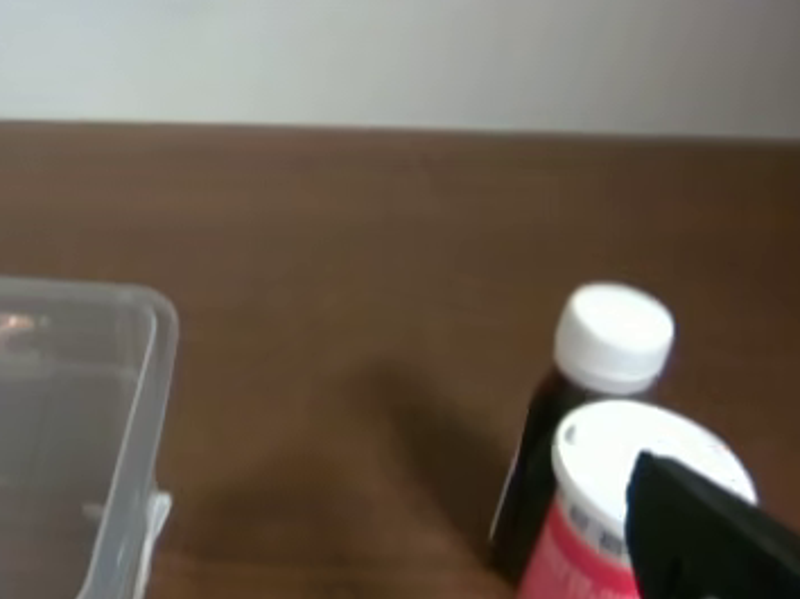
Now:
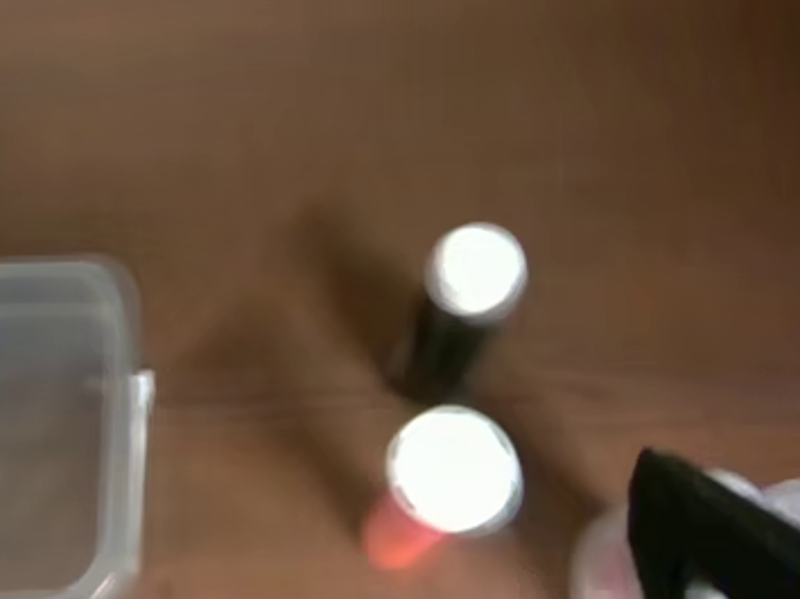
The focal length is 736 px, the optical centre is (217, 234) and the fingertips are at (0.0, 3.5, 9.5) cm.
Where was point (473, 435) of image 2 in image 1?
[680, 431]
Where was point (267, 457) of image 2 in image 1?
out of view
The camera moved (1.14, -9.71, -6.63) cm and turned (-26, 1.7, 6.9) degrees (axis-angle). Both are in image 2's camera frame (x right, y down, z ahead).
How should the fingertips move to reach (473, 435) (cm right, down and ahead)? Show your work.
In image 1: (680, 431)
Lens distortion: small
With the camera's turn undone = (680, 431) rotated by (26, -1.7, -6.9) degrees = (650, 36)
Parallax in y = 36 - 435 = -399 px
Pixels from centre = 36 - 234 = -198 px
Depth = (focal length * move down - pixels from centre * move ahead) / parallax = (736 * (-9.71) - (-198) * (-6.63)) / (-399) = (-7146.56 - 1312.74) / (-399) = -8459.3 / (-399) = 21.2 cm
Right of the camera = (x - centre x) * depth / focal length = (473 - 217) * 21.2 / 736 = 7.4 cm
Down from the camera = (y - centre y) * depth / focal length = (435 - 234) * 21.2 / 736 = 5.8 cm
Offset = (right, down, depth) - fingertips = (7.4, 5.8, 21.2) - (0.0, 3.5, 9.5) = (7.4, 2.3, 11.7) cm
If I closed now, would that point be between the fingertips? no
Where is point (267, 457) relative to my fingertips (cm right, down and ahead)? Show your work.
In image 1: out of view, so can't triangulate
Depth by eye ~ 35.1 cm
Right of the camera = (x - centre x) * depth / focal length = (267 - 217) * 35.1 / 736 = 2.4 cm
Down from the camera = (y - centre y) * depth / focal length = (457 - 234) * 35.1 / 736 = 10.6 cm
Offset = (right, down, depth) - fingertips = (2.4, 10.6, 35.1) - (0.0, 3.5, 9.5) = (2.4, 7.1, 25.6) cm
If I closed now, would that point be between the fingertips? no
